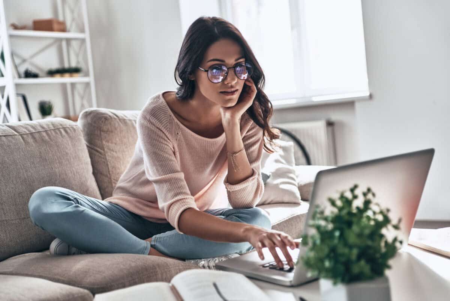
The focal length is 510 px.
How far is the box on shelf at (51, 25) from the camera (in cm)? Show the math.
Edges: (32, 24), (66, 25)
Actual size ≈ 31.4 cm
Apparent size = √((66 - 32)² + (25 - 24)²) = 34 px
Distance = focal length × actual size / apparent size = 510 × 31.4 / 34 = 471.0 cm
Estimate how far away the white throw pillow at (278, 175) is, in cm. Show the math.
Edges: (278, 139), (280, 203)
Actual size ≈ 30.2 cm
Apparent size = √((280 - 278)² + (203 - 139)²) = 64 px
Distance = focal length × actual size / apparent size = 510 × 30.2 / 64 = 240.7 cm
